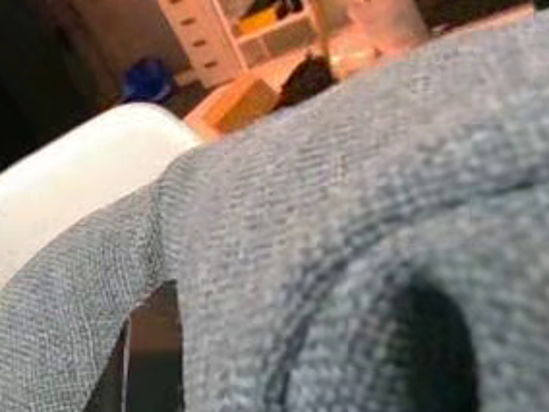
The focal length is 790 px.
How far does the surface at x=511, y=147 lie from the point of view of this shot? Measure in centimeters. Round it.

6

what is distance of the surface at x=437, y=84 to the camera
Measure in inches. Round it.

3

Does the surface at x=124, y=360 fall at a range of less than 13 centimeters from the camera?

yes

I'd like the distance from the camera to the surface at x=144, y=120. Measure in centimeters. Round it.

80

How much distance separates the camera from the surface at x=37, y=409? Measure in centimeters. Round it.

11

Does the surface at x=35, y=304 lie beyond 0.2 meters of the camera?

no

